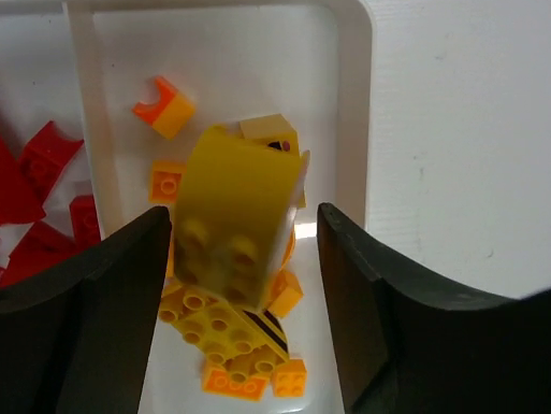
the white tray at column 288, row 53 left/right of gripper = Right
forward distance from the jaw tips along the gripper's pointing direction to the white tray = 0.070 metres
end effector tip to the yellow lego at column 240, row 193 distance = 0.020 metres
